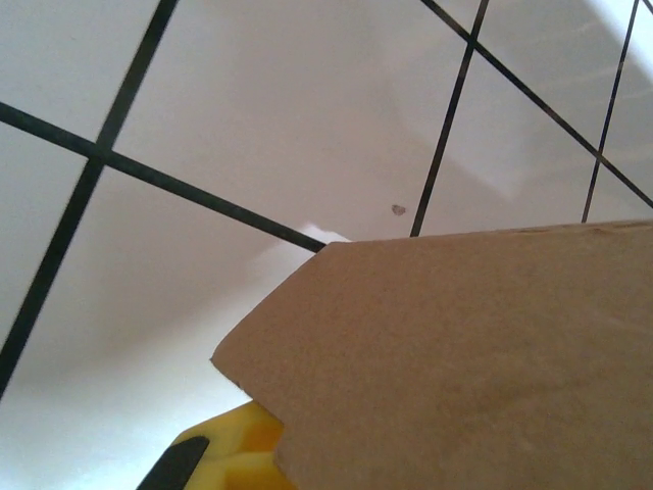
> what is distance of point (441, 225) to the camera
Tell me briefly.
In camera coordinates, point (441, 225) has a depth of 15.2 centimeters.
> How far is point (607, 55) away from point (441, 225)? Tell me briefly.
Going straight from point (607, 55) to point (441, 225) covers 14.6 centimeters.
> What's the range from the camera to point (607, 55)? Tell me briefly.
Point (607, 55) appears at a camera distance of 20.5 centimeters.
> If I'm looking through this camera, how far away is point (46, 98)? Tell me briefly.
The camera sees point (46, 98) at a depth of 9.2 centimeters.
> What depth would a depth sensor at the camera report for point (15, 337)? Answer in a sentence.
By my estimate, point (15, 337) is 9.1 centimeters from the camera.
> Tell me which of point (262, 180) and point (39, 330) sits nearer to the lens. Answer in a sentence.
In this photo, of point (262, 180) and point (39, 330), the one closer to the camera is point (39, 330).
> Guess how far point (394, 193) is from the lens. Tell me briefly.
Point (394, 193) has a depth from the camera of 14.1 centimeters.
